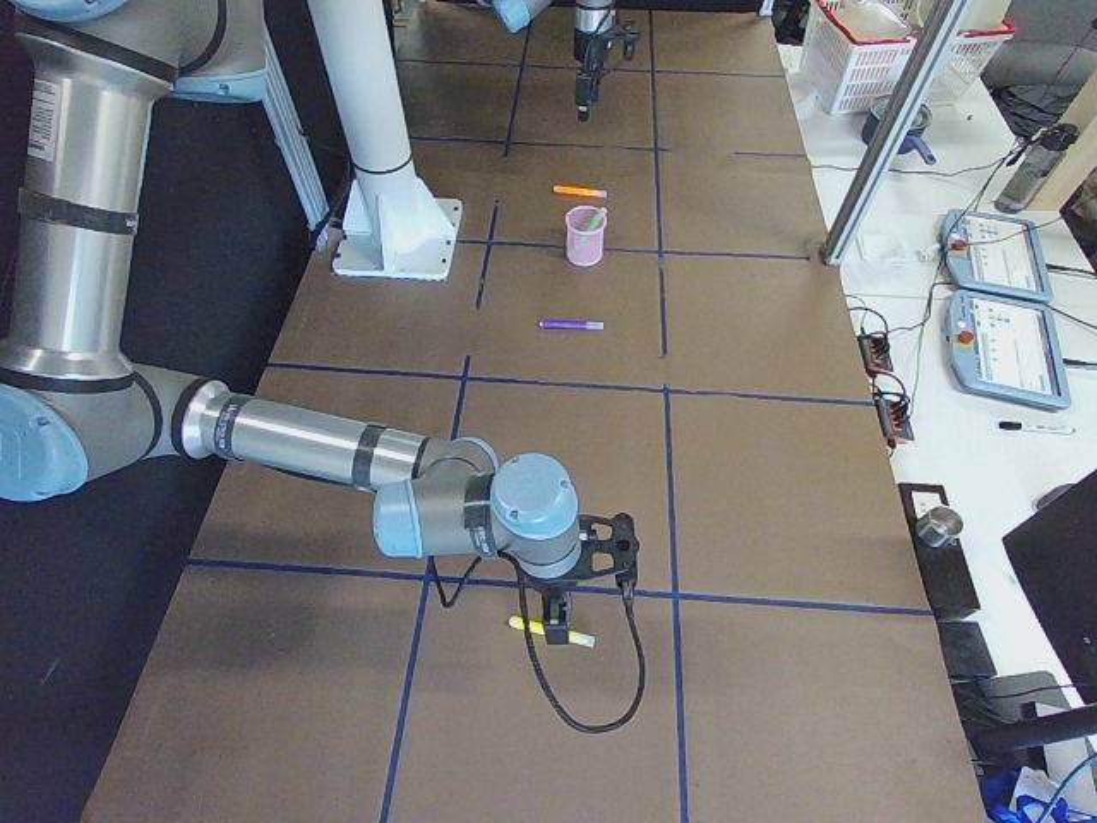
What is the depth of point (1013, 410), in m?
1.33
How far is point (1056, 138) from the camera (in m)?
1.56
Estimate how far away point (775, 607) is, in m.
1.00
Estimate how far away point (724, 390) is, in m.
1.24
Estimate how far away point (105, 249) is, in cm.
57.8
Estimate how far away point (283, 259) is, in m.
1.53
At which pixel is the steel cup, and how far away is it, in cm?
(938, 525), 108.6 cm
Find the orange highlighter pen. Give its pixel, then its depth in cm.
(566, 189), 158.7 cm
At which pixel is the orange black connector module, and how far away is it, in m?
(875, 348), 1.387 m
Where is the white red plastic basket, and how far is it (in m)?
(854, 55), 1.813 m
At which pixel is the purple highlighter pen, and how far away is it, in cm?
(576, 324), 132.9 cm
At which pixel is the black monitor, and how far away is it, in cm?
(1053, 552), 91.0 cm
